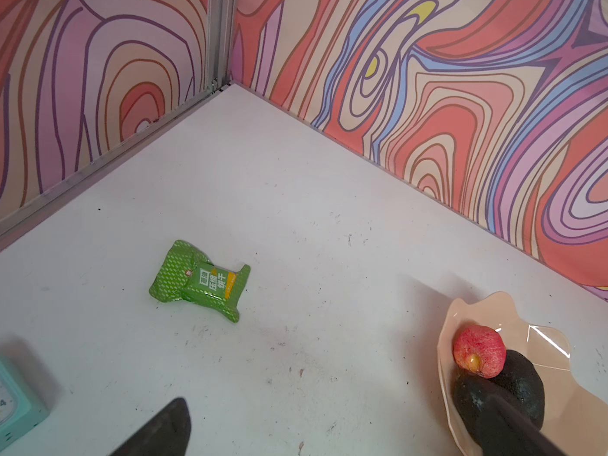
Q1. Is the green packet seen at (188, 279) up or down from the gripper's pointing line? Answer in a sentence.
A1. Move down.

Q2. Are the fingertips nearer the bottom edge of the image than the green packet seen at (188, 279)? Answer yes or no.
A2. Yes.

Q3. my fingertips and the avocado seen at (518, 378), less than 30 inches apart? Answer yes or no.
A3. yes

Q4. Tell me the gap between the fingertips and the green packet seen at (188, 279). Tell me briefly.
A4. roughly 10.2 inches

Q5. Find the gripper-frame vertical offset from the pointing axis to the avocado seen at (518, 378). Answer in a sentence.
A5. You'd move 7.9 inches down.

